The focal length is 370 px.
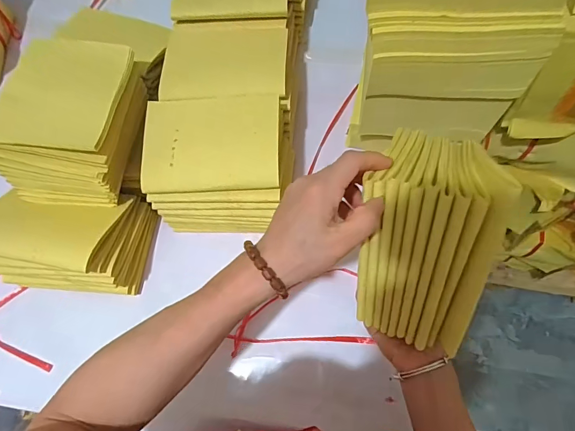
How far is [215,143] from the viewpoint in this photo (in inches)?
16.86

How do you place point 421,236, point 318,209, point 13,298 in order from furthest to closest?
point 13,298
point 421,236
point 318,209

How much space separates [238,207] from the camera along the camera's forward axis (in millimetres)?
440

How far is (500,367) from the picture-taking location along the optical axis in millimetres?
1257

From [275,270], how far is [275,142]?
0.628 feet

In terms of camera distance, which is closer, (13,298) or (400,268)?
(400,268)

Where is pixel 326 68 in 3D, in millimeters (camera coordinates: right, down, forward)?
(78, -294, 736)

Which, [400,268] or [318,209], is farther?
[400,268]

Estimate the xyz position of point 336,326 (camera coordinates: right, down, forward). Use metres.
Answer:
(0.062, 0.141, 0.468)

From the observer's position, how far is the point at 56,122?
439 millimetres

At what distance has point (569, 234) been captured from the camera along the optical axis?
36.35 inches

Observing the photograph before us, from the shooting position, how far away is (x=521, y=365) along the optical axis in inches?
49.74

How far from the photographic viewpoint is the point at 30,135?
412 millimetres

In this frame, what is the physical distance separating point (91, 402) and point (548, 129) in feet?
2.01

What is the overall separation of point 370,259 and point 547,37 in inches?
9.69

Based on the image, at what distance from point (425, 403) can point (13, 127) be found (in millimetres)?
506

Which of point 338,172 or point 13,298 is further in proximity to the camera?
point 13,298

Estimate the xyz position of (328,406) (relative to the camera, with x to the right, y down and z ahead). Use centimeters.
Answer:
(4.9, 22.7, 43.8)

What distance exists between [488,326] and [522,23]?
1.27 m

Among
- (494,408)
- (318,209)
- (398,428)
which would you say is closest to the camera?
(318,209)

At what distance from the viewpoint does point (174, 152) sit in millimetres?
428

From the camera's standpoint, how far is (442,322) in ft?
1.05

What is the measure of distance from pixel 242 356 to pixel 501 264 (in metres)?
1.09
